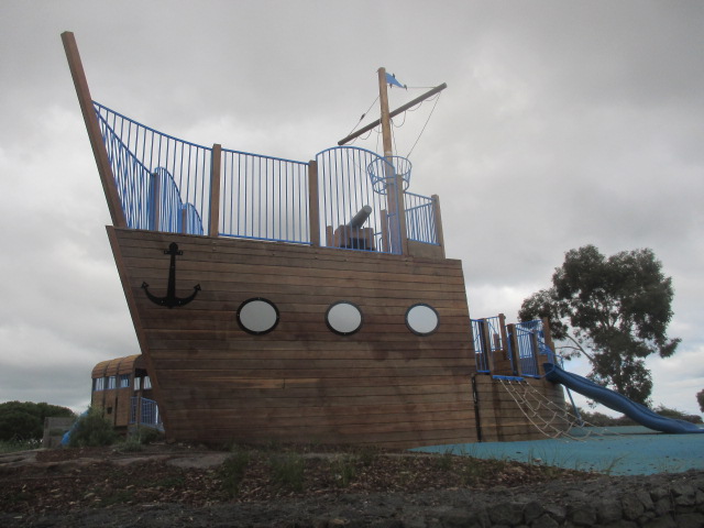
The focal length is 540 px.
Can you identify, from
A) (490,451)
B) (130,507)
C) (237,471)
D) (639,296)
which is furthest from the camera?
(639,296)

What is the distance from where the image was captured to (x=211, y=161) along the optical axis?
864 cm

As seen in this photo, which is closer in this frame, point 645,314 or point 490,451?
point 490,451

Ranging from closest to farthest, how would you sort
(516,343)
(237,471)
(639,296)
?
(237,471), (516,343), (639,296)

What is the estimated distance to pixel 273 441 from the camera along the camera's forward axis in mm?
7809

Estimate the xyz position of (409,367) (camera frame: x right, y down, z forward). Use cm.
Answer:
(98, 176, 915)

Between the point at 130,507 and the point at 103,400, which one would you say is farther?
the point at 103,400

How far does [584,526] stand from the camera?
4445 mm

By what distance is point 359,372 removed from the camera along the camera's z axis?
8.73 metres

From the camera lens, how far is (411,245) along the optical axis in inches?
404

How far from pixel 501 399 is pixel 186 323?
5.68 m

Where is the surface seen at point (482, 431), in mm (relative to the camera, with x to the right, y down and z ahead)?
(2266, 2916, 9383)

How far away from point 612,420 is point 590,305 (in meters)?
7.63

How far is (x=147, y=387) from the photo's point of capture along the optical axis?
663 inches

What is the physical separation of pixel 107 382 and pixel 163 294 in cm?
1076

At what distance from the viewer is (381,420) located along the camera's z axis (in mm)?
8648

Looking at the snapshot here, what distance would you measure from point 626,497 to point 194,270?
6.16 m

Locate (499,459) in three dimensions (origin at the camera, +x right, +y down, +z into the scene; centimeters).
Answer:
(179, 237, 654)

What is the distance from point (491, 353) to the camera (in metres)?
10.5

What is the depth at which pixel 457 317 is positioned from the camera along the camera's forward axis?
32.7 feet

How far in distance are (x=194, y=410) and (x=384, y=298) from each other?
359 centimetres

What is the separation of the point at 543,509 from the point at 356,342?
15.7ft

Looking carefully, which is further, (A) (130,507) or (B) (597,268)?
(B) (597,268)
